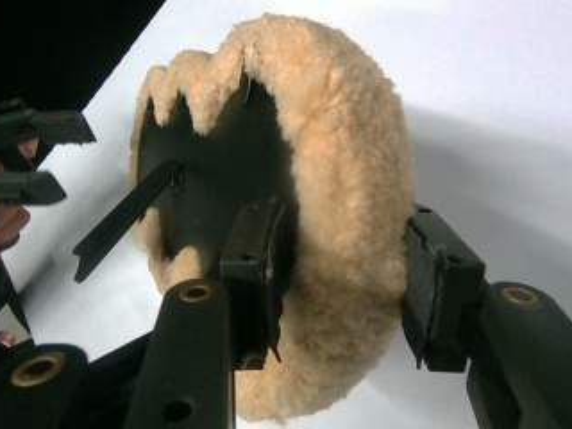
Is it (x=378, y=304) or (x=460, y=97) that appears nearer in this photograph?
(x=378, y=304)

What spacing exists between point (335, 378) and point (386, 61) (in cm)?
23.5

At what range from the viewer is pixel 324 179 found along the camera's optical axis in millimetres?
88

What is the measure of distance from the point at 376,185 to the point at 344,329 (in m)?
0.034

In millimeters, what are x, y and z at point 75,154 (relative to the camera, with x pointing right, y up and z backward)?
(-251, 72, -470)

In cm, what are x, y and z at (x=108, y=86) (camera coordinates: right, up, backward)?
(-22.8, 16.5, -50.4)

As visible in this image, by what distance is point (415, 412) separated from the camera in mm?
173

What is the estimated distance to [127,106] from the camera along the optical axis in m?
0.451

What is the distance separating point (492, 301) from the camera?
70mm

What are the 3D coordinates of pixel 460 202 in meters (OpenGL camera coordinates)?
(0.091, 0.006, -0.201)

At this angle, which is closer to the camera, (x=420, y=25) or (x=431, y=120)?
(x=431, y=120)

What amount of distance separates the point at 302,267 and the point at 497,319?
0.042m

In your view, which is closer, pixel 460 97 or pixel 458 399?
pixel 458 399

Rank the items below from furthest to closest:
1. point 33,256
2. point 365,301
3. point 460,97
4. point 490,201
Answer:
point 33,256 → point 460,97 → point 490,201 → point 365,301

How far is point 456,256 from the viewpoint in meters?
0.074

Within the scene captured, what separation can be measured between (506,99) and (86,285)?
13.90 inches

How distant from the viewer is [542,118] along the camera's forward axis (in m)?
0.195

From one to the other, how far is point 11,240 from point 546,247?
381 mm

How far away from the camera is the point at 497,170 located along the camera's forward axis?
0.197 meters

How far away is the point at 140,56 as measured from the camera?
49.1 cm

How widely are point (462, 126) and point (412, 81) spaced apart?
0.168 ft

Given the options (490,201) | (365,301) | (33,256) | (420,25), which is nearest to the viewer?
(365,301)

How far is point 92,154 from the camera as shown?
0.447 m
